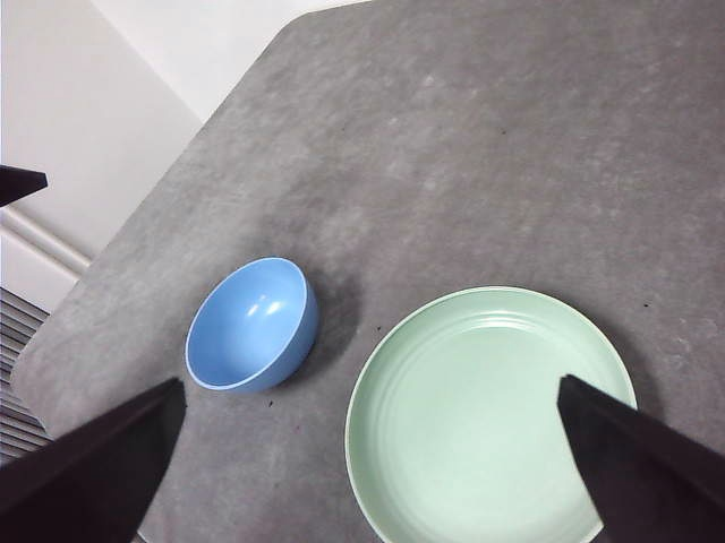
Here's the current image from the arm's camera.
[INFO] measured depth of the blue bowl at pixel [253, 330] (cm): 52
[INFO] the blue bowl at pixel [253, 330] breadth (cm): 13
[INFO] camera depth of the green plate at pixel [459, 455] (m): 0.36
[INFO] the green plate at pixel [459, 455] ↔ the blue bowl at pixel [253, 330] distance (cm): 25
